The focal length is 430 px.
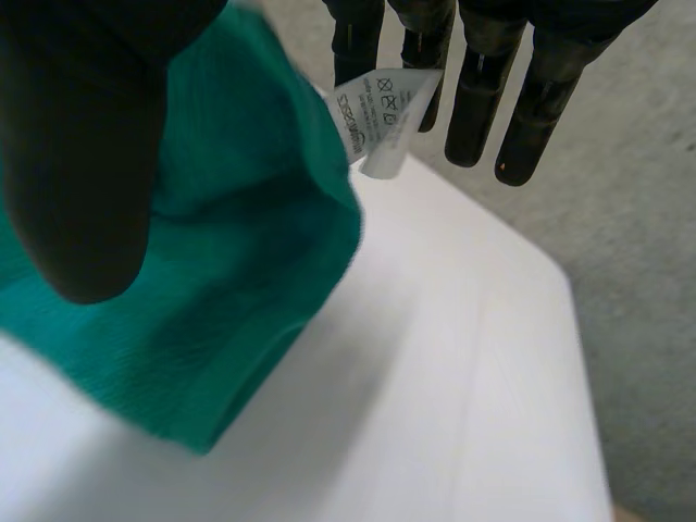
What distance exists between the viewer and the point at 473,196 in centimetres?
62.6

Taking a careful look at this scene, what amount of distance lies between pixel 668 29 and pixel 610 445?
632 mm

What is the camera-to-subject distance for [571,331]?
480 millimetres

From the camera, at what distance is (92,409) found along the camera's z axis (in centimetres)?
17.5

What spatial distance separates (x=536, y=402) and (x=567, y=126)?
0.374m

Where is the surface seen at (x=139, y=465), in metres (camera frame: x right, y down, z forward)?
(-0.082, 0.083, 0.170)

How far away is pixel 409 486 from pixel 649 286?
546 millimetres

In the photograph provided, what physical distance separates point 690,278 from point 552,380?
349mm

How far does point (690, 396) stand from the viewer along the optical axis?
0.641m

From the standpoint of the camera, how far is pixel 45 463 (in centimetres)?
15.5

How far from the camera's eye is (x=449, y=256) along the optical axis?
1.478 ft

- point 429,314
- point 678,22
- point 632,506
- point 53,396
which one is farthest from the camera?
point 632,506

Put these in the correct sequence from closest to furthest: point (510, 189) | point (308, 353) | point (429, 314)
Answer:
1. point (308, 353)
2. point (429, 314)
3. point (510, 189)

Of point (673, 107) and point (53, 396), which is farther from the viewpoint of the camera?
point (673, 107)

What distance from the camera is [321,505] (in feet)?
0.642

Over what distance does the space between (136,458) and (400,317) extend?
0.674ft

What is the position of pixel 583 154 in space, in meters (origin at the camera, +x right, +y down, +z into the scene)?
(0.311, -0.133, 0.554)

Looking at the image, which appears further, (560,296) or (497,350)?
(560,296)

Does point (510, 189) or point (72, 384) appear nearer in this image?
point (72, 384)

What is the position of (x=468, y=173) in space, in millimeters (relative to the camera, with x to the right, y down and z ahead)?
(178, -121, 615)

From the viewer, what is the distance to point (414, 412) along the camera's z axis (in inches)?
10.48

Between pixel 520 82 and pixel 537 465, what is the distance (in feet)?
1.485

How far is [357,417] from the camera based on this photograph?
0.791 feet
